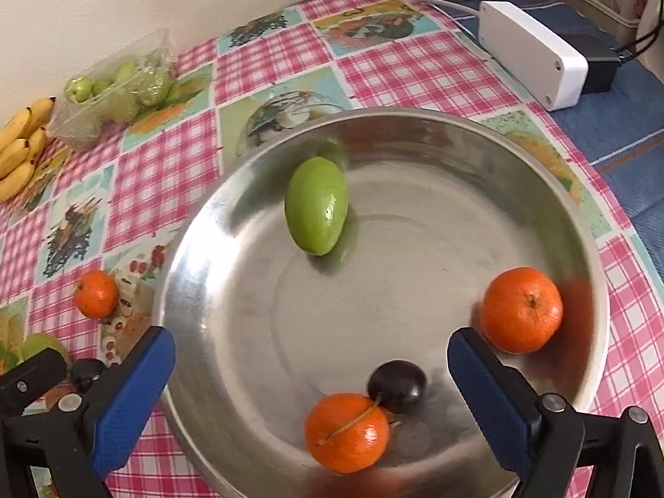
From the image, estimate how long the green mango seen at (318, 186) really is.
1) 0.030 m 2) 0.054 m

2

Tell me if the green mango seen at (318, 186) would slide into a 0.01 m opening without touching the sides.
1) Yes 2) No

2

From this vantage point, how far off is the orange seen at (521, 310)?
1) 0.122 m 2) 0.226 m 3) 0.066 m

1

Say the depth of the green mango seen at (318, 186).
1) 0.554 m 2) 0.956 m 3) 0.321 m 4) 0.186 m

4

